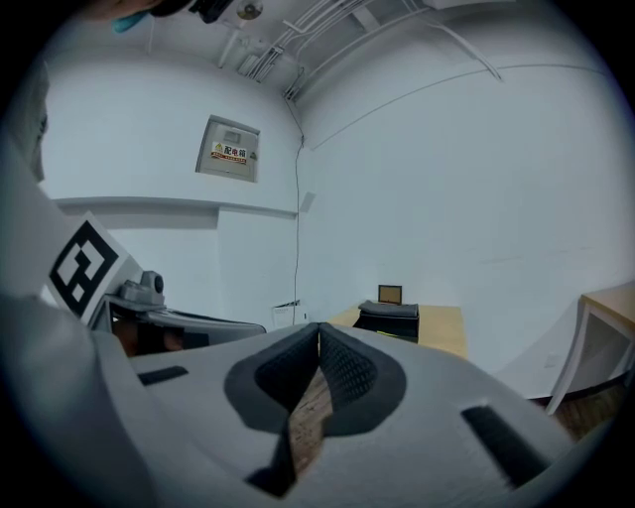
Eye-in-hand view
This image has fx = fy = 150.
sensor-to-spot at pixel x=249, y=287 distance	101 centimetres
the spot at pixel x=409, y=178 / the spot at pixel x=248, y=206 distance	108 centimetres
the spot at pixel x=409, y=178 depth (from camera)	76 centimetres
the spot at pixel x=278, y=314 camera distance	112 centimetres
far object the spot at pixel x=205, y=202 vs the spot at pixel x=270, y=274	the spot at pixel x=270, y=274
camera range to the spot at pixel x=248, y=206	101 centimetres
